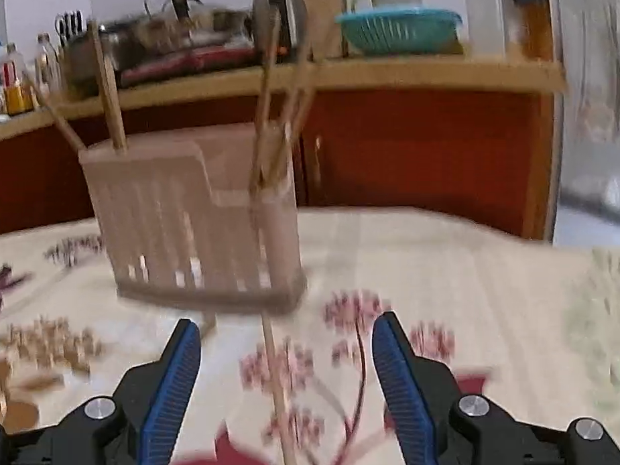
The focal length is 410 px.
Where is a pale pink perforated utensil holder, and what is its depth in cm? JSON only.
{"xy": [178, 219], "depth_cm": 31.4}
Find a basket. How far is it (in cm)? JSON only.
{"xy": [383, 29], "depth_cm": 79.5}
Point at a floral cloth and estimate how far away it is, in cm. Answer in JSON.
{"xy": [562, 334], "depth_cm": 25.4}
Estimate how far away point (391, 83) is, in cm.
53.7
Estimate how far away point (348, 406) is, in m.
0.234
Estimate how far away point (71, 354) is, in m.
0.302
